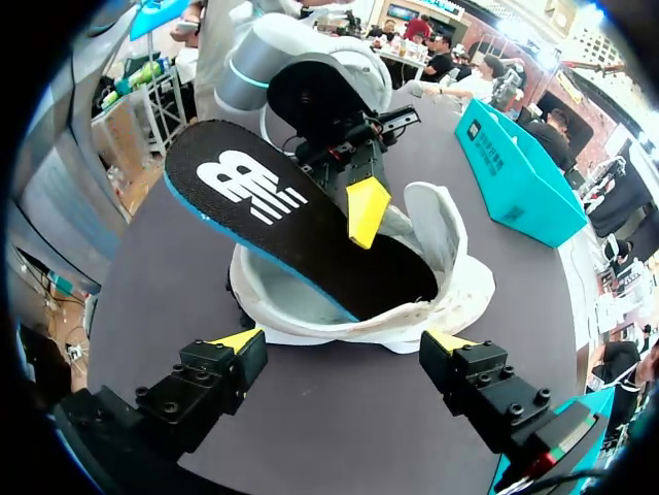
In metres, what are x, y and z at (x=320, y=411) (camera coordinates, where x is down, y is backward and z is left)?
(0.160, -0.176, 0.024)

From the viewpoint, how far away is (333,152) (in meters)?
0.168

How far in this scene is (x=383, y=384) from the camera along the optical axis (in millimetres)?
200

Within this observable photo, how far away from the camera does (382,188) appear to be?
0.423 ft

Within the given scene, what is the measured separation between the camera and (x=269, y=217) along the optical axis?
90mm

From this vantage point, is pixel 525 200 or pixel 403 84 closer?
pixel 525 200

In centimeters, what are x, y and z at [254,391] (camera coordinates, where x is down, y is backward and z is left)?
(13.9, -17.4, 9.1)

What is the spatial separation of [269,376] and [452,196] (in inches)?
15.97

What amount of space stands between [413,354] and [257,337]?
189 millimetres

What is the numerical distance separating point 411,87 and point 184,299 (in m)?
2.497

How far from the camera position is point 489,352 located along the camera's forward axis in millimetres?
64

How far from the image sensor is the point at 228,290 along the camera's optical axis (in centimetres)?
21.5

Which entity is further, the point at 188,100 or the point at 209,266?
the point at 188,100

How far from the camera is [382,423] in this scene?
0.177m

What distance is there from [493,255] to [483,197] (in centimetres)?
15.0

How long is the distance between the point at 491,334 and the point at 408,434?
0.181 m

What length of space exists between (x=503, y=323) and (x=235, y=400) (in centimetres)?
35.0

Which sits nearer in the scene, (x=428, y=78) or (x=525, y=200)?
(x=525, y=200)

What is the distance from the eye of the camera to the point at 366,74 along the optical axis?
180 mm

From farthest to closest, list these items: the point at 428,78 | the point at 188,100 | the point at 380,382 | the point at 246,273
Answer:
the point at 428,78 → the point at 188,100 → the point at 380,382 → the point at 246,273

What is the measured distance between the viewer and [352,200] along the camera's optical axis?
12.8cm

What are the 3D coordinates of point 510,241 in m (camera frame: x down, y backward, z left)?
(-0.024, -0.345, -0.335)

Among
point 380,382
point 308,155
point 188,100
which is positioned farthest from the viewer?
point 188,100
